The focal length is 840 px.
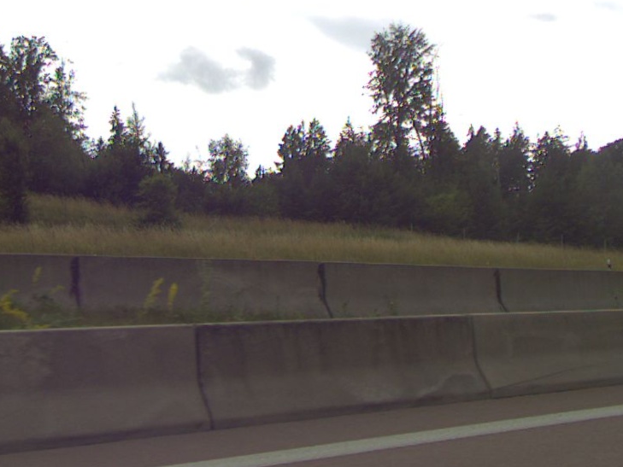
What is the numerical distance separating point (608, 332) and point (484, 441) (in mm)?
4834

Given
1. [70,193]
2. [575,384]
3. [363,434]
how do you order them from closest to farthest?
[363,434], [575,384], [70,193]

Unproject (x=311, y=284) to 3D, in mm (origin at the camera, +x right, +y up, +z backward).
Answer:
(-35, -626, -10983)

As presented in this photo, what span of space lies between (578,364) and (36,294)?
243 inches

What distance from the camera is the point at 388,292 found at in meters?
11.8

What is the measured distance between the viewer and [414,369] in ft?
28.5

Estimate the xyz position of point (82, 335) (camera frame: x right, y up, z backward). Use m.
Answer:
(-1.75, -0.76, -6.26)

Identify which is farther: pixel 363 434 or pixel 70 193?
pixel 70 193

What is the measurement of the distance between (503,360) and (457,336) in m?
0.72

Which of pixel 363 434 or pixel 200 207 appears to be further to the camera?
pixel 200 207

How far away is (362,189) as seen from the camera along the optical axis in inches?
2829

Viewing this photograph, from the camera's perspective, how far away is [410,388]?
843 centimetres

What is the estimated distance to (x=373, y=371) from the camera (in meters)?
8.27

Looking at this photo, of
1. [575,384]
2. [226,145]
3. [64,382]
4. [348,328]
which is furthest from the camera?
[226,145]

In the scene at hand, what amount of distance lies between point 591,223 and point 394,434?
81655 millimetres

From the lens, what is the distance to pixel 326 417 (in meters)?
7.34

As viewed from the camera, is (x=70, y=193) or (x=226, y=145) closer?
(x=70, y=193)

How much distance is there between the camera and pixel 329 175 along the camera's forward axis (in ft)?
249

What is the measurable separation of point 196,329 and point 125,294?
2290 millimetres

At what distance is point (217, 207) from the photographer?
64773 mm

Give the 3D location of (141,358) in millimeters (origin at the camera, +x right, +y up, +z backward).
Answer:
(-1361, -965, -6624)

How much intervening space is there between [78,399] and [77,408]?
68mm

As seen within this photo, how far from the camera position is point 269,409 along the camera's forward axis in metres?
7.24
